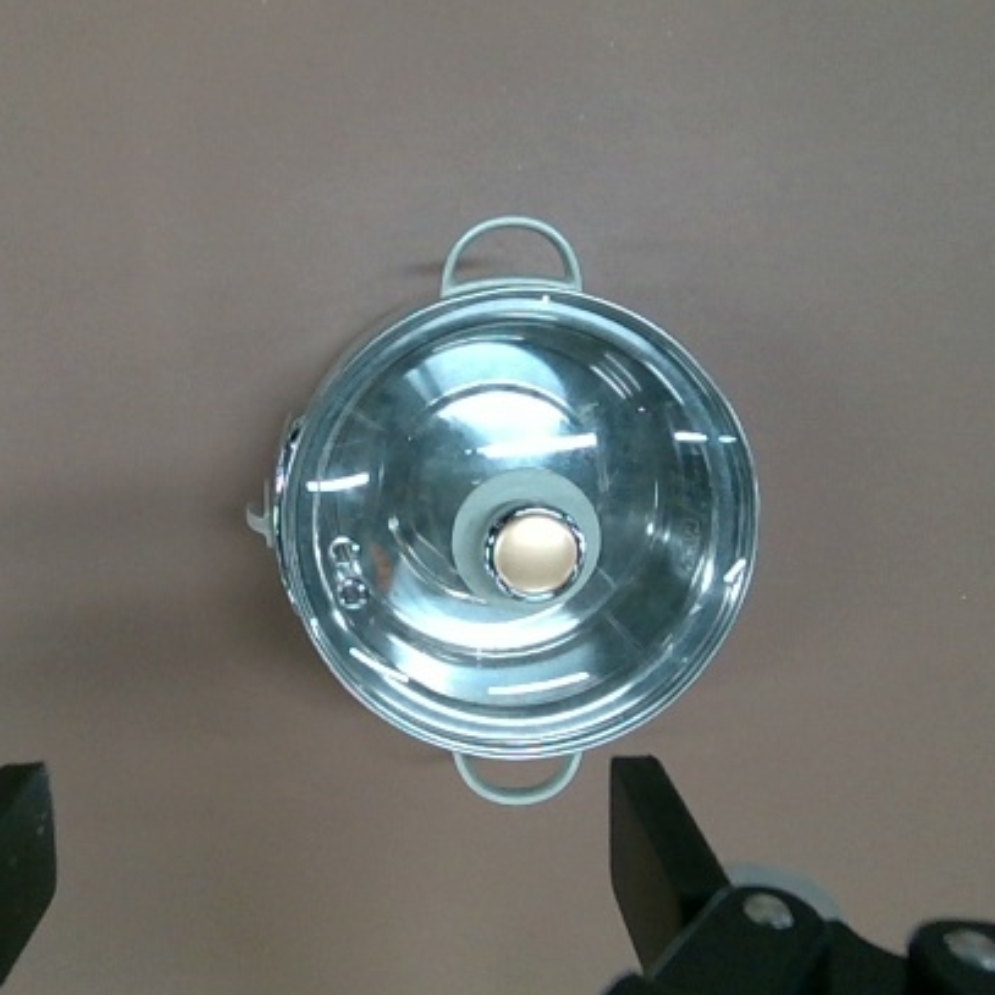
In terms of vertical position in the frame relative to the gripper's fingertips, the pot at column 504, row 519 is further up.
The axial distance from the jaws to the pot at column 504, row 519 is 26.7 cm.
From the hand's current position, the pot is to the right.
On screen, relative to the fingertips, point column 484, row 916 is lower.
